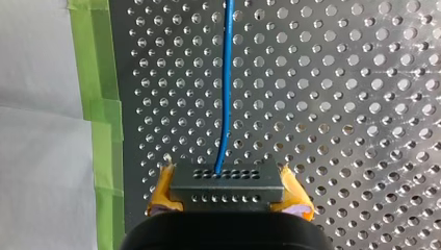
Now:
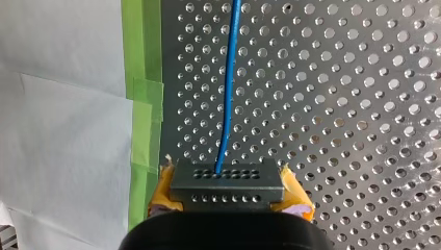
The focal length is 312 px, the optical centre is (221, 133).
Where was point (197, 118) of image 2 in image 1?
[158, 134]
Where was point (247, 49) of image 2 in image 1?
[202, 60]
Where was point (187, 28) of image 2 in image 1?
[140, 43]
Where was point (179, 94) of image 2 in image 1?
[138, 110]
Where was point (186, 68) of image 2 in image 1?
[143, 83]
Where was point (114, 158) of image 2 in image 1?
[78, 184]
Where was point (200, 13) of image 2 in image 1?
[151, 26]
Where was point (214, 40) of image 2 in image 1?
[168, 52]
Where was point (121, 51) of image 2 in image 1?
[74, 71]
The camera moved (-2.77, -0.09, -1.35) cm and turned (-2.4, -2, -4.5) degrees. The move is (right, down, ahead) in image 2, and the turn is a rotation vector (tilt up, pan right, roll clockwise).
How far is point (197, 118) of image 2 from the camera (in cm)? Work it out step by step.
Match in image 1: (158, 134)
Lens distortion: small
Without the rotation = (158, 134) rotated by (2.4, 2, 4.5) degrees = (170, 116)
Shift in x = 170 − 197 = -27 px
Pixels from centre = 170 − 221 = -51 px
Depth = (focal length × move right − pixels from centre × move ahead) / shift = (312 × (-2.77) − (-51) × (-1.35)) / (-27) = (-864.24 − 68.85) / (-27) = -933.09 / (-27) = 34.6 cm
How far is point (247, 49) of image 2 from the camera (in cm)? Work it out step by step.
Match in image 1: (202, 60)
Lens distortion: small
Without the rotation = (202, 60) rotated by (2.4, 2, 4.5) degrees = (219, 45)
Shift in x = 219 − 247 = -28 px
Pixels from centre = 219 − 221 = -2 px
Depth = (focal length × move right − pixels from centre × move ahead) / shift = (312 × (-2.77) − (-2) × (-1.35)) / (-28) = (-864.24 − 2.7) / (-28) = -866.94 / (-28) = 31.0 cm
